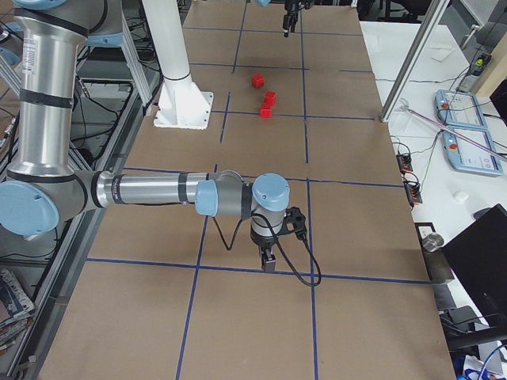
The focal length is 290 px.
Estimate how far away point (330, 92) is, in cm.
157.9
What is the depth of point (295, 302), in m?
0.957
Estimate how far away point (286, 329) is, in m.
0.911
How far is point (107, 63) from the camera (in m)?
3.231
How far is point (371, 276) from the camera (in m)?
1.005
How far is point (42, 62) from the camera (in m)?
0.536
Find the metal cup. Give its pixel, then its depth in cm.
(431, 243), 108.4 cm
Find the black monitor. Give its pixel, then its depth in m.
(476, 256), 0.861 m
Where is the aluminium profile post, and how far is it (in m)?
(434, 12), 1.020 m
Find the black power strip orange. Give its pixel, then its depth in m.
(404, 161), 1.385 m
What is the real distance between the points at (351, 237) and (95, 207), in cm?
85.1
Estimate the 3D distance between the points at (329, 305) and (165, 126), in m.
1.059
